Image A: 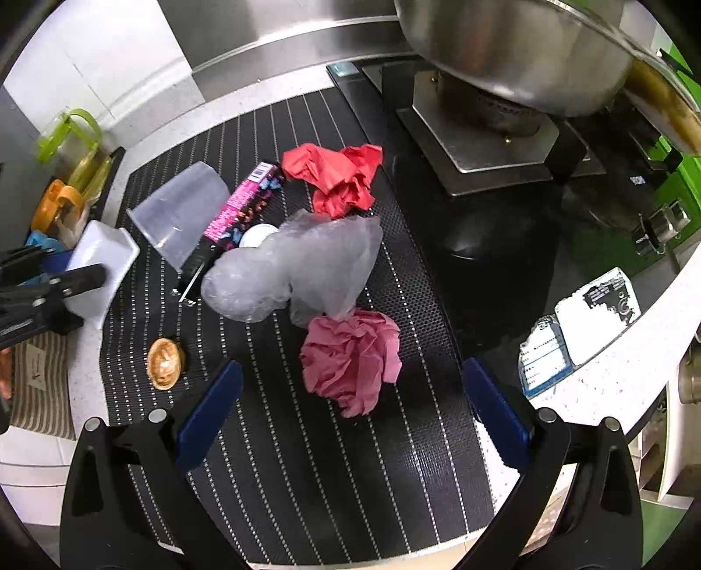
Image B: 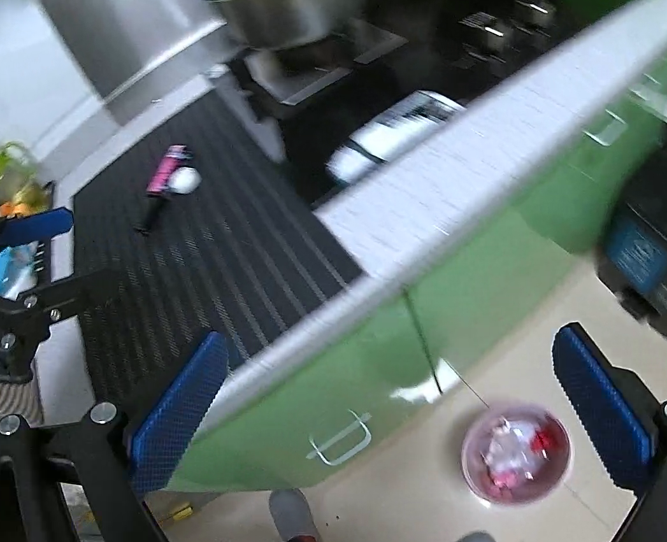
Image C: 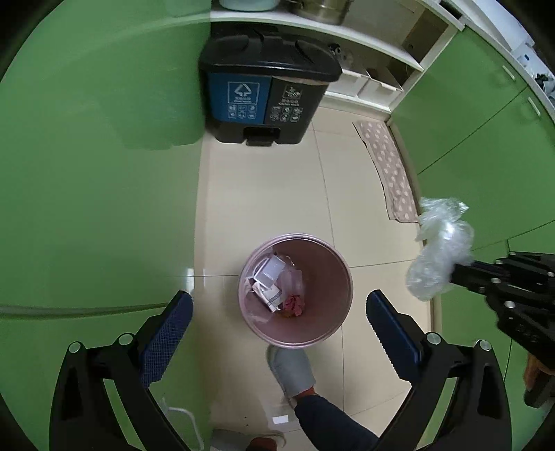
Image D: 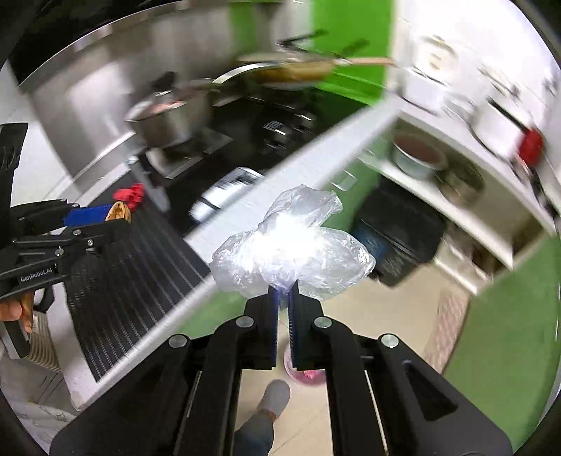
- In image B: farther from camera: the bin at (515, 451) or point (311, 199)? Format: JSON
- {"answer": "bin at (515, 451)"}
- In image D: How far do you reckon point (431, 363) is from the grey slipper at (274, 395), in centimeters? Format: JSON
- {"answer_cm": 82.6}
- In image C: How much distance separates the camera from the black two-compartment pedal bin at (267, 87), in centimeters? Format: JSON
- {"answer_cm": 50.6}
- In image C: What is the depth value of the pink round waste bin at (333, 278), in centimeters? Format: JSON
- {"answer_cm": 43.1}
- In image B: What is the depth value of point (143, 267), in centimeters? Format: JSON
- {"answer_cm": 40.4}
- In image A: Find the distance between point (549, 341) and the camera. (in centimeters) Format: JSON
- {"answer_cm": 13.9}
